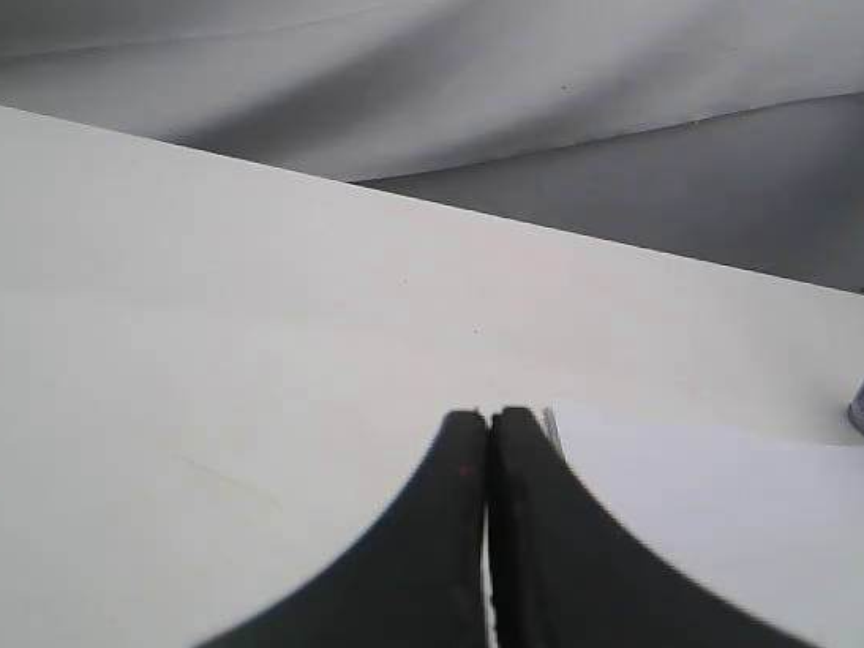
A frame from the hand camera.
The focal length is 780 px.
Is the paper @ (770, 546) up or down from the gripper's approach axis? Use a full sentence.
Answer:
In the end effector's frame, pointing straight at the paper @ (770, 546) requires the gripper to move down.
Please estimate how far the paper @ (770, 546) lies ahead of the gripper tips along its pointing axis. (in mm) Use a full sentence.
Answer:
Ignoring sideways offset, the paper @ (770, 546) is ahead of the fingertips along the approach axis by 241 millimeters.
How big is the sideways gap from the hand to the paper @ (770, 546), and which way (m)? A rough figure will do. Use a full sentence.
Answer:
The horizontal offset in the image from the tool tip to the paper @ (770, 546) is 0.15 meters right.
